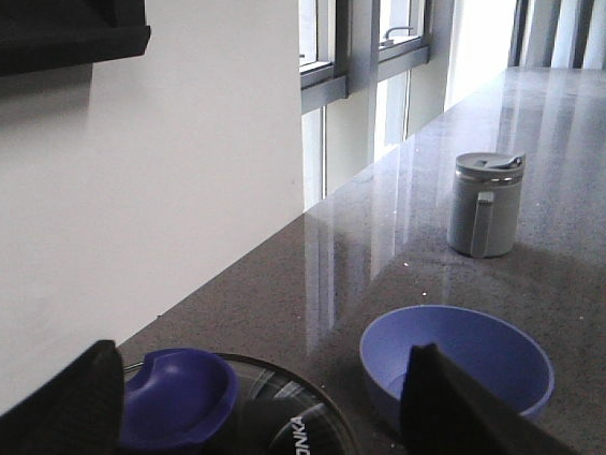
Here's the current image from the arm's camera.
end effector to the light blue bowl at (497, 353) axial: 30.6 cm
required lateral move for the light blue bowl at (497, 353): Right
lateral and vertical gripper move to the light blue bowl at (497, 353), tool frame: 20.9 cm right / 19.8 cm down
